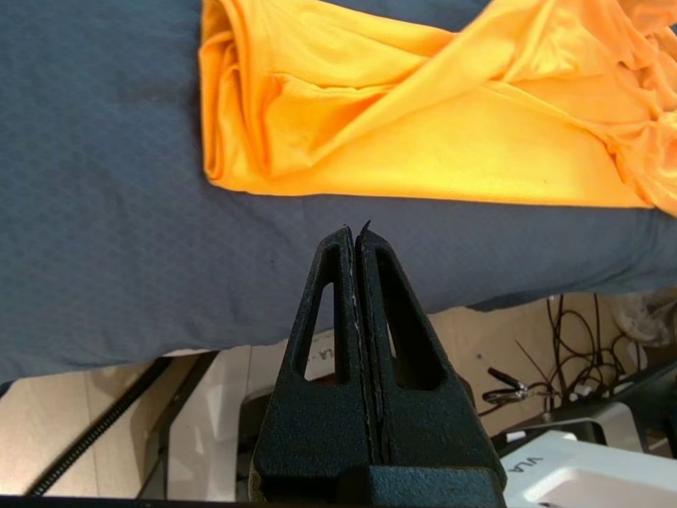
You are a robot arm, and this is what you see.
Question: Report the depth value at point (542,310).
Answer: Approximately 128.3 centimetres.

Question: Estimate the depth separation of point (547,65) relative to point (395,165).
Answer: Approximately 8.6 centimetres.

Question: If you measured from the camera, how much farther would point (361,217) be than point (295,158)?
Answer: Approximately 6.4 centimetres.

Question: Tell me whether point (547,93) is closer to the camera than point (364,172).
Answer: No.

